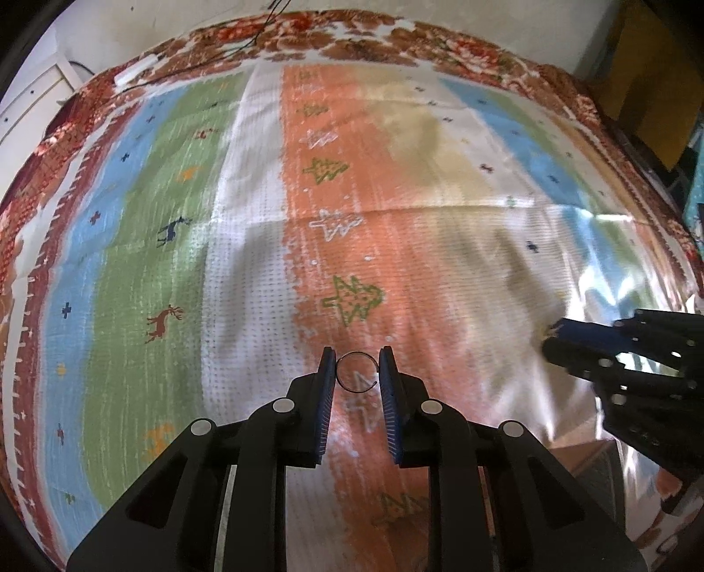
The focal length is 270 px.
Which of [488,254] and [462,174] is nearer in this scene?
[488,254]

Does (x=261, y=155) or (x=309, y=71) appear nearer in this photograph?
(x=261, y=155)

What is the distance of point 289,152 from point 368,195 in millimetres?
101

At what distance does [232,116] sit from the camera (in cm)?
27.4

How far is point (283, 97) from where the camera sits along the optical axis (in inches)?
11.95

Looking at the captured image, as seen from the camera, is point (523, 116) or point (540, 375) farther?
point (523, 116)

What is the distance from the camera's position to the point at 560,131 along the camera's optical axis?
447mm

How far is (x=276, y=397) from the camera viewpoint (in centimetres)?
14.6

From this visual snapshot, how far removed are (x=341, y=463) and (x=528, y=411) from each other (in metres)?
0.14

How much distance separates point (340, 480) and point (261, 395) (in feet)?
0.23

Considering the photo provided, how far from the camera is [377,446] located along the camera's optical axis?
14.2cm

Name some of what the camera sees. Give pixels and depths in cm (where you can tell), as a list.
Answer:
- green tree motif [353,300]: 18.4 cm
- thin wire ring [356,372]
- cloth [246,246]: 19.1 cm

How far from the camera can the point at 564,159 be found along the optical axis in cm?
35.9

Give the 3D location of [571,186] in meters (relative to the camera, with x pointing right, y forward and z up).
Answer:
(0.338, 0.302, 0.164)

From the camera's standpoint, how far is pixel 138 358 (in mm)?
139

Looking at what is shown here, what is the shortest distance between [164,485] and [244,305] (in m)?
0.14

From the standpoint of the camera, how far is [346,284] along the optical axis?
0.19 m

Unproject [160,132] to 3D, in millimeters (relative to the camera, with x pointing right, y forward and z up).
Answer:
(-275, 256, 222)
